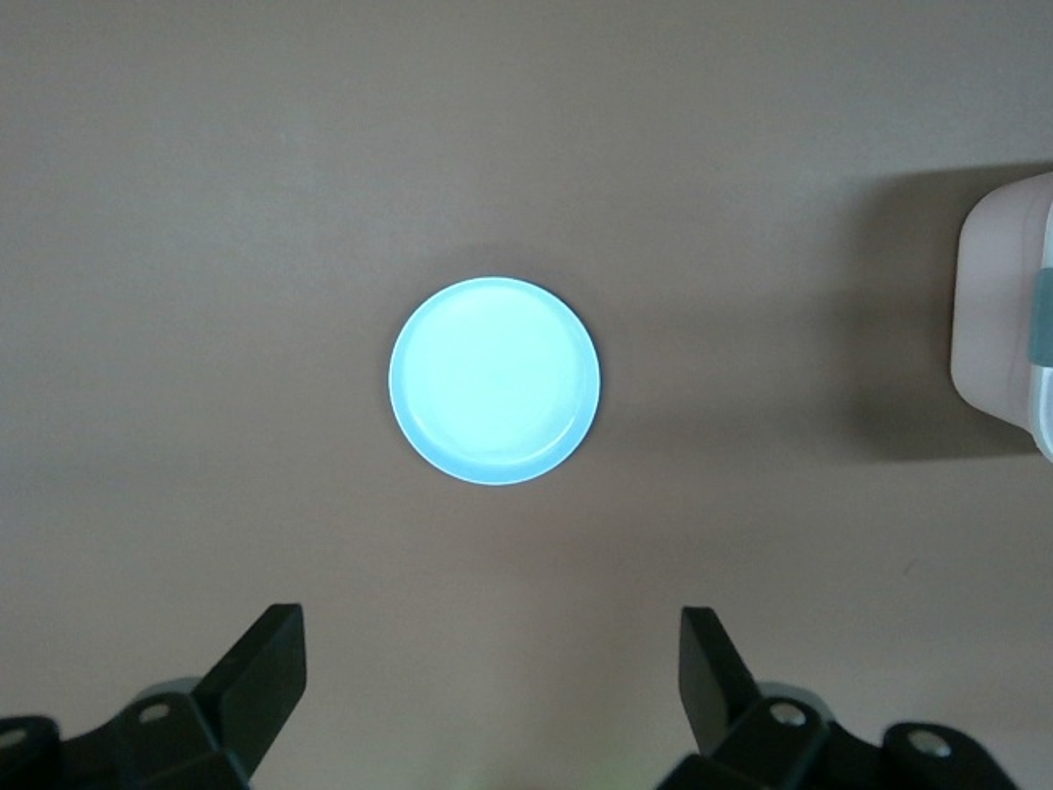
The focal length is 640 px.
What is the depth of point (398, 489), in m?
0.603
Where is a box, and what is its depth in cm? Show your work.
Location: (1004, 313)
Opposite edges: (1001, 188), (1001, 418)
Size in the image = 418 - 188 = 230 px
Physical size: about 18.3 cm
Depth = focal length * physical size / size in the image = 640 * 18.3 / 230 = 50.9 cm
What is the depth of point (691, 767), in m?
0.085
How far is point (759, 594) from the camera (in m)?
0.624
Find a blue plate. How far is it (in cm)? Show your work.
Location: (492, 381)
Opposite edges: (389, 381), (601, 381)
Size in the image = 601 - 389 = 212 px
Physical size: about 18.8 cm
Depth = focal length * physical size / size in the image = 640 * 18.8 / 212 = 56.8 cm
